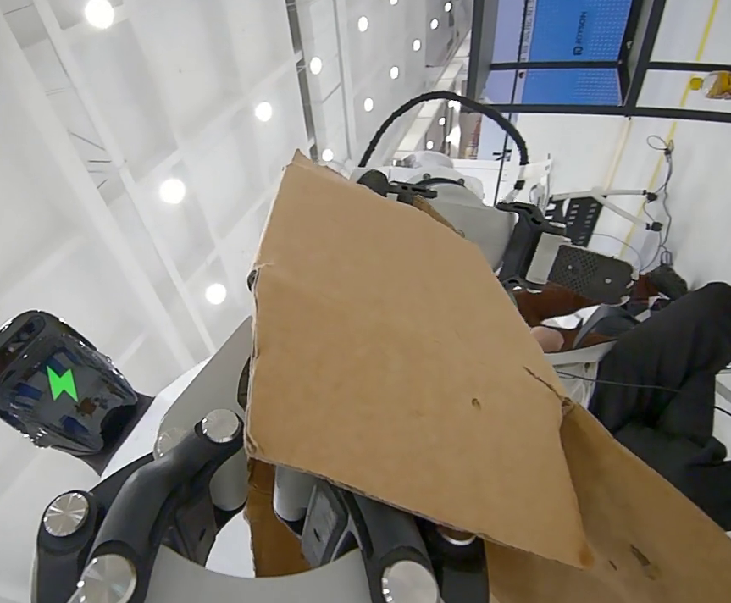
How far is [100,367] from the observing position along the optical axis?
0.500 m

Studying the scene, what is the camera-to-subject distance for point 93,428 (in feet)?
1.583

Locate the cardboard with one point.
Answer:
[402,373]

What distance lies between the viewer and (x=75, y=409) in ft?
1.565

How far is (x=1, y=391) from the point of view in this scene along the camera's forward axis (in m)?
0.441
